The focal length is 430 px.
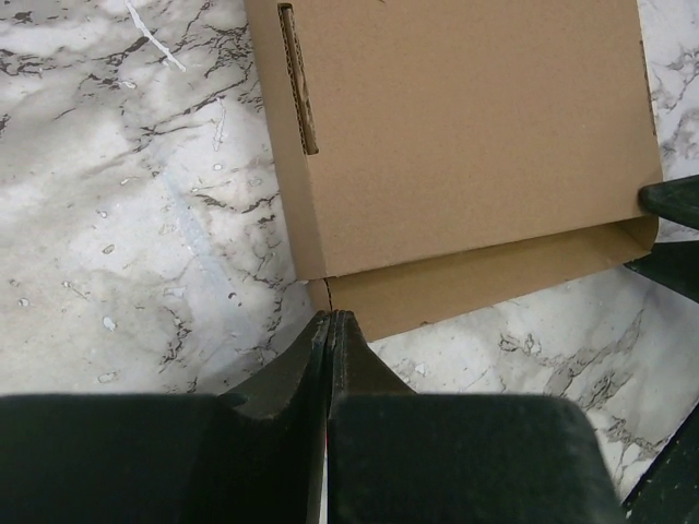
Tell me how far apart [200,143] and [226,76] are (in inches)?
1.11

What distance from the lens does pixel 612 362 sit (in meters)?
0.246

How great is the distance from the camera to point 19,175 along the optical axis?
12.9 centimetres

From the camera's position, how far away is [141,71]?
146mm

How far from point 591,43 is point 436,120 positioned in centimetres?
10.8

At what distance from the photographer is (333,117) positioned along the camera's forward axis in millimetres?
141

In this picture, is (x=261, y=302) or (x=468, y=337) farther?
(x=468, y=337)

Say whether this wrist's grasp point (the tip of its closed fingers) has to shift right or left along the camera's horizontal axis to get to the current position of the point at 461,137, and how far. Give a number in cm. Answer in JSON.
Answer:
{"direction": "right", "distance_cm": 4.8}

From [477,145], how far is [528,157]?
28 millimetres

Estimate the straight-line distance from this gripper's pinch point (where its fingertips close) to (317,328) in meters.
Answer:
0.028

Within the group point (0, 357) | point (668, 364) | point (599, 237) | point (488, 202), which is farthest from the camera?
point (668, 364)

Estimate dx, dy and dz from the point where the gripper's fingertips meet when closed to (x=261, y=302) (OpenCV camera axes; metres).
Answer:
(-0.027, -0.005, 0.010)

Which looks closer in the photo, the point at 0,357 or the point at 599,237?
the point at 0,357

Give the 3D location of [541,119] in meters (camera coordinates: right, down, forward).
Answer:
(0.081, -0.064, 0.183)

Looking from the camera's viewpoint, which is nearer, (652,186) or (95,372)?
(95,372)

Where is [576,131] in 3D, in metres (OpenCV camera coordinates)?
(0.101, -0.062, 0.193)

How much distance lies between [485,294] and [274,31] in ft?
0.433

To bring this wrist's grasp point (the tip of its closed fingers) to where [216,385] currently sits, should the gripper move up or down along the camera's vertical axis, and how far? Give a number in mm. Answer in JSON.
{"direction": "down", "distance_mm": 23}

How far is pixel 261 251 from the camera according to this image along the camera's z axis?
0.160 metres

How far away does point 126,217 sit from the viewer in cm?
14.1

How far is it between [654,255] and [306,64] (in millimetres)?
216

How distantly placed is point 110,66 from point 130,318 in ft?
0.278

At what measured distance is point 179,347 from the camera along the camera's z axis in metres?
0.146

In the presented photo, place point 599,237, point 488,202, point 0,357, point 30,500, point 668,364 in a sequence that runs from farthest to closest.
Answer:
point 668,364 > point 599,237 > point 488,202 > point 0,357 > point 30,500

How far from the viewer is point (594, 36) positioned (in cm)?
20.4

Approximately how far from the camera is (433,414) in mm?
32

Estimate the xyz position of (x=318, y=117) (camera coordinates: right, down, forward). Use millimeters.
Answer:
(-11, -49, 139)
